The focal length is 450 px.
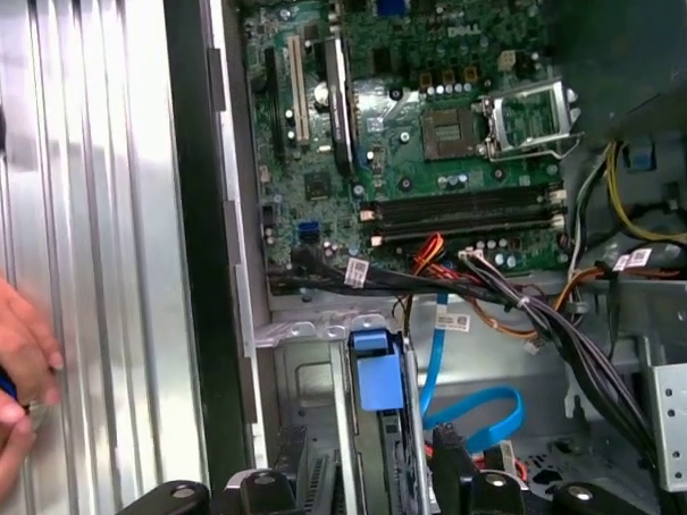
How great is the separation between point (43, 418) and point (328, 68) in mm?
376

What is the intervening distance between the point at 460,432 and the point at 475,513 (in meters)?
0.305

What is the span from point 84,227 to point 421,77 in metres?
0.316

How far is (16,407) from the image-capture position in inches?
13.26

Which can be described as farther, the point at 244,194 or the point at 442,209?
the point at 442,209

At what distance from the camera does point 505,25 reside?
36.9 cm

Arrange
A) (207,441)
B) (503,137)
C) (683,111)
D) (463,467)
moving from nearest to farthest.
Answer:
(463,467) < (207,441) < (683,111) < (503,137)

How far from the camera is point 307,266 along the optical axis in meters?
0.317

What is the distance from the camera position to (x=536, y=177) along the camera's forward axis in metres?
0.364

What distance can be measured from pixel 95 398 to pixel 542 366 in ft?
1.261

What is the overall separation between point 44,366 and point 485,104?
1.394 feet

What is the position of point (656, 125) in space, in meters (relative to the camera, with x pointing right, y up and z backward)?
(0.219, 0.092, -0.314)

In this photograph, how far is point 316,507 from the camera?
278 mm

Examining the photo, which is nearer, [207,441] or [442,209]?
[207,441]

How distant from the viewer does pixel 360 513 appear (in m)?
0.225

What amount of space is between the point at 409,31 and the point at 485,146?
0.375 feet

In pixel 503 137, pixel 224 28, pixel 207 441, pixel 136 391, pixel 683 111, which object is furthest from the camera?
pixel 136 391

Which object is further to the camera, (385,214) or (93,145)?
(93,145)

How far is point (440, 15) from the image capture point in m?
0.369

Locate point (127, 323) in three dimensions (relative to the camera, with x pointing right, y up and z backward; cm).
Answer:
(-18.8, -5.8, -38.9)

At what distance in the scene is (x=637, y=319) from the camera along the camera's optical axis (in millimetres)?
279

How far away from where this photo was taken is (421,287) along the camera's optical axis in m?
0.298

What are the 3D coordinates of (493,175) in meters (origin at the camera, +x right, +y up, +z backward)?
(0.121, 0.066, -0.365)
